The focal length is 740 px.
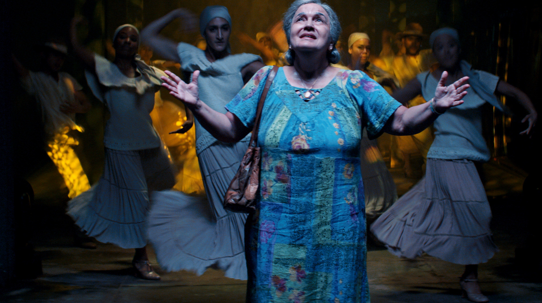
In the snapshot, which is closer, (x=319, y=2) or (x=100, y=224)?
(x=319, y=2)

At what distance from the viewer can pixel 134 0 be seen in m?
9.52

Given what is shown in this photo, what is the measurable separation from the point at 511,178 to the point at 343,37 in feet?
9.68

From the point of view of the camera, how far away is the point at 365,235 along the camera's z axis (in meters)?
2.89

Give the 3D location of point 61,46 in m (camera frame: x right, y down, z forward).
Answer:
(-1.90, -0.96, 6.79)

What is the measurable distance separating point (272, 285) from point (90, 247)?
4.02 meters

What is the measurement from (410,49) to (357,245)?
4315 millimetres

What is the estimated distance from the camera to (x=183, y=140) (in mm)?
8572

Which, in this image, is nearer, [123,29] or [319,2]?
[319,2]

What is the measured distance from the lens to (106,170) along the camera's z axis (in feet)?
18.1

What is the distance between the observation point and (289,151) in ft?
9.05

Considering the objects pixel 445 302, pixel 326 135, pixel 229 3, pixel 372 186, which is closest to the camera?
pixel 326 135

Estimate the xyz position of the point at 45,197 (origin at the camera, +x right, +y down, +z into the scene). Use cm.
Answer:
(-273, 56, 911)

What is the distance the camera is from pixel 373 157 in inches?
259

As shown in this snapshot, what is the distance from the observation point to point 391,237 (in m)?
4.81

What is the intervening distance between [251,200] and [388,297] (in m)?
2.15

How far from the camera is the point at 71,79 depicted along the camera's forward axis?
6.92 meters

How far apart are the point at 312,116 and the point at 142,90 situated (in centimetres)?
293

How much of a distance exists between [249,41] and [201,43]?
2.52 feet

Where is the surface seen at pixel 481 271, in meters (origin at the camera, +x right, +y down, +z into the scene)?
(1.53, 0.88, 5.35)

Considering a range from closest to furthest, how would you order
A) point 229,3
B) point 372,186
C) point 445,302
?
point 445,302 → point 372,186 → point 229,3

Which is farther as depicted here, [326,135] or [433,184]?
[433,184]

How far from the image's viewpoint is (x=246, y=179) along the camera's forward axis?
288cm
